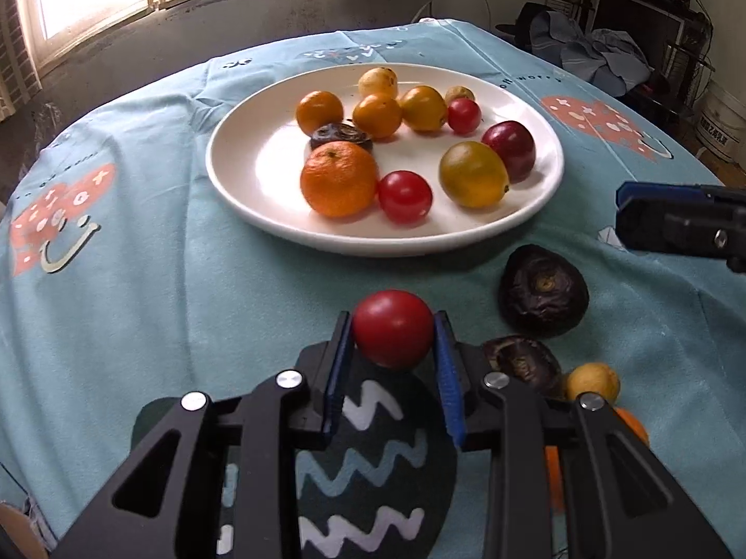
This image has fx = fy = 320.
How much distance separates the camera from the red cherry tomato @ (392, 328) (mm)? 106
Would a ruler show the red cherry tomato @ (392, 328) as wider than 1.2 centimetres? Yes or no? yes
